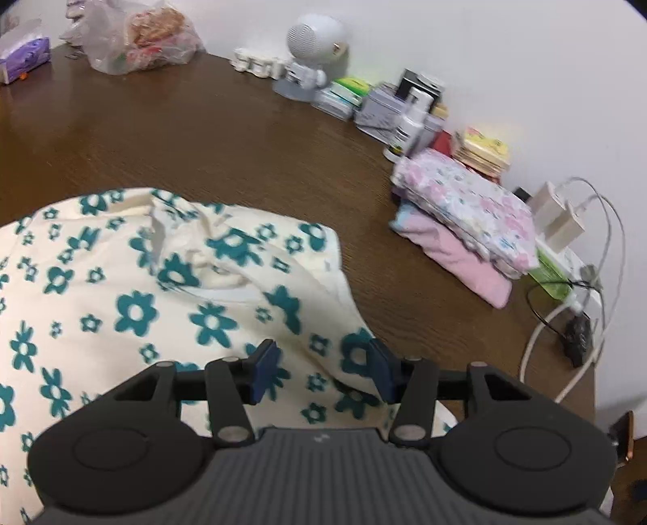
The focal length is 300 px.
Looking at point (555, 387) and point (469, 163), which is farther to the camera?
point (469, 163)

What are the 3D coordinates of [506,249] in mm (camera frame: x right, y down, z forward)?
(163, -22, 238)

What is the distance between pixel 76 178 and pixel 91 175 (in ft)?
0.064

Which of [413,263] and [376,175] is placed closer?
[413,263]

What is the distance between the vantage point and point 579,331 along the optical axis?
27.7cm

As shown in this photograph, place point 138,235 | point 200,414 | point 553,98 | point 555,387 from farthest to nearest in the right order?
point 553,98 > point 555,387 > point 138,235 > point 200,414

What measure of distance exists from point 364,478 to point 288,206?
0.243m

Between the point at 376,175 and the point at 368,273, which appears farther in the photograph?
the point at 376,175

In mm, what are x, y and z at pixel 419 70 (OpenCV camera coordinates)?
(138, -302, 357)

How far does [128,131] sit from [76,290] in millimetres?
214

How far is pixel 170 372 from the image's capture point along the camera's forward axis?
7.8cm

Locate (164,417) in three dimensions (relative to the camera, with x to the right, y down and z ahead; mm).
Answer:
(-37, 33, 56)

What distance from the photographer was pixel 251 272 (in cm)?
19.4

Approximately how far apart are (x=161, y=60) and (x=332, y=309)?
1.689 feet

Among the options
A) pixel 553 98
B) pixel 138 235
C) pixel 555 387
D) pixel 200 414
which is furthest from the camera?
pixel 553 98

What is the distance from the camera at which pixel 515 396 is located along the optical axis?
68mm

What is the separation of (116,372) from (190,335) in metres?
0.057

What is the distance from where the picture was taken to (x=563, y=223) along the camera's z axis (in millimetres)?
298

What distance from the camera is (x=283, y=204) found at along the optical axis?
264 millimetres

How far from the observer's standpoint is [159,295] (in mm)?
175

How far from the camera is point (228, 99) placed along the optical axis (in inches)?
13.78

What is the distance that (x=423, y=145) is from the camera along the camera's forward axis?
0.350 m

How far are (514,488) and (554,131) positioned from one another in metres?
0.479
